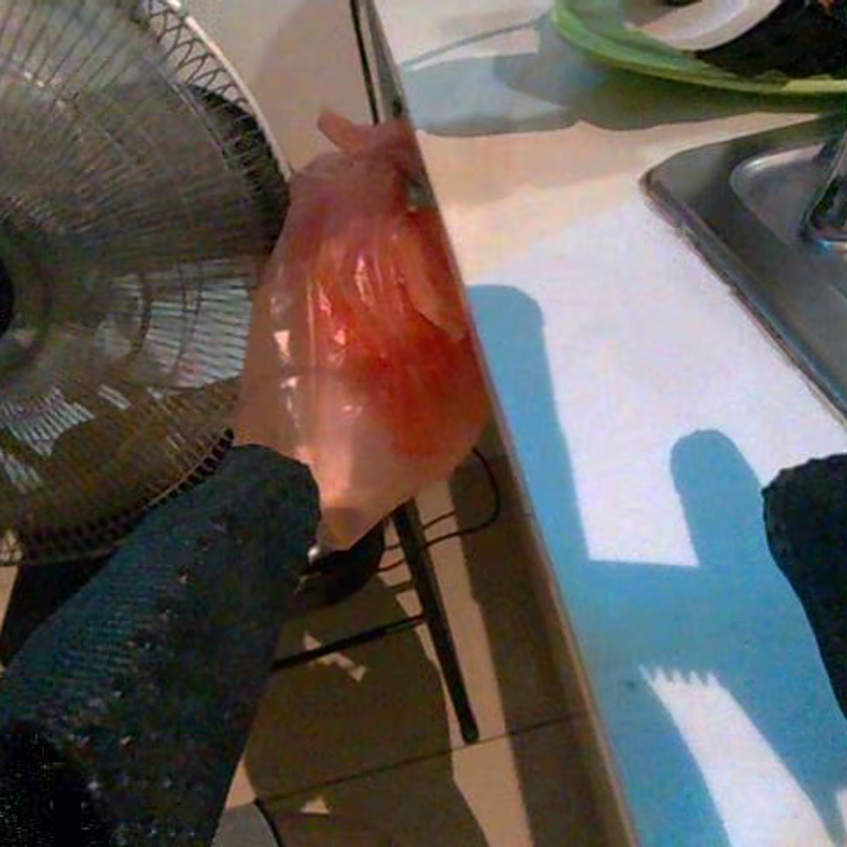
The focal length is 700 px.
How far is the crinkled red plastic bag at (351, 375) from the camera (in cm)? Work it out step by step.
Actual size ~ 24.9 cm
Endpoints: (301, 171), (386, 512)
Size in the image = sqrt((386 - 301)**2 + (512 - 171)**2) = 351 px
Depth = focal length * actual size / size in the image = 700 * 24.9 / 351 = 49.7 cm
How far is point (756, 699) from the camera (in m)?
0.112
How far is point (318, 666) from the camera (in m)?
0.930
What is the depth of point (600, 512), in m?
0.144
